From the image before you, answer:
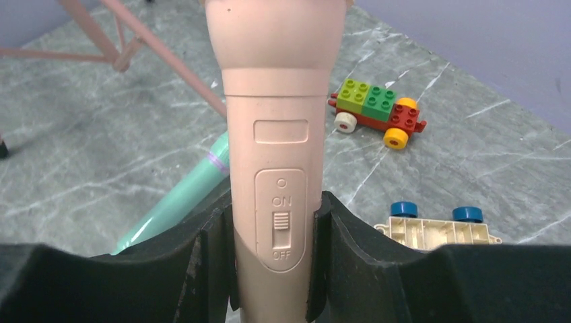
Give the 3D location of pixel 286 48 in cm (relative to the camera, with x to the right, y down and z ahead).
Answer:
(-0.1, -3.2, 8.4)

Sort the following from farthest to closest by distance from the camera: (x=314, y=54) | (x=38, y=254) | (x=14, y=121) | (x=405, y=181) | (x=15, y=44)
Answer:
1. (x=15, y=44)
2. (x=14, y=121)
3. (x=405, y=181)
4. (x=314, y=54)
5. (x=38, y=254)

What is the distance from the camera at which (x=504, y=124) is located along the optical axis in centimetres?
36.3

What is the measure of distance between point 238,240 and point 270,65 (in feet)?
0.210

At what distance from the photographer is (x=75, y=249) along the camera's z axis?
0.340 m

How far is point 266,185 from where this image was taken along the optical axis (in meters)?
0.098

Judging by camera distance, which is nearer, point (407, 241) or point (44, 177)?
point (407, 241)

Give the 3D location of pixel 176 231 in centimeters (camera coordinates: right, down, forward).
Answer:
(-3.5, 2.2, 9.0)

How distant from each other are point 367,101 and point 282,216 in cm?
26.7

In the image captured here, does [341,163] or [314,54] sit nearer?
[314,54]

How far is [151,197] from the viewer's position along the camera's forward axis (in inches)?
14.23

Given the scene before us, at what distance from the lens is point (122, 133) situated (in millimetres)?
409

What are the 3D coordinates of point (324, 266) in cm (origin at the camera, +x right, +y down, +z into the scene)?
(1.3, 4.2, 11.4)

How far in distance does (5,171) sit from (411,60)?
1.933 feet

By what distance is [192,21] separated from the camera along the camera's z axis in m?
0.503

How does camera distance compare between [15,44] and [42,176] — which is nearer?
[42,176]

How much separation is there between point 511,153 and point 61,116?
0.616m

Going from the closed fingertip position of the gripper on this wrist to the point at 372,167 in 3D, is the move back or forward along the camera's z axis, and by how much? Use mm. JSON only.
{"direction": "forward", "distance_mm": 204}

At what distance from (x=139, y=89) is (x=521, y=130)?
0.528 meters

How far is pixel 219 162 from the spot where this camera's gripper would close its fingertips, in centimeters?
19.9

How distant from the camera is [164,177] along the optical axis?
37.1cm

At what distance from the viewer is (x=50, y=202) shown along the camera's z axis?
14.59 inches

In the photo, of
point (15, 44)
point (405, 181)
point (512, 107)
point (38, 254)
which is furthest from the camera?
point (15, 44)

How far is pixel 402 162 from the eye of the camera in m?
0.353

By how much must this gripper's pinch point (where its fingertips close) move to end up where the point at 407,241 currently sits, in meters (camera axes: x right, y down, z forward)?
(0.122, 0.063, 0.142)

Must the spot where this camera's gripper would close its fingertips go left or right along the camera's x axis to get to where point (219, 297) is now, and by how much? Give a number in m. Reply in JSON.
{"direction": "left", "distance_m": 0.020}

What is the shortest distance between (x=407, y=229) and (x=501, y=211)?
0.115m
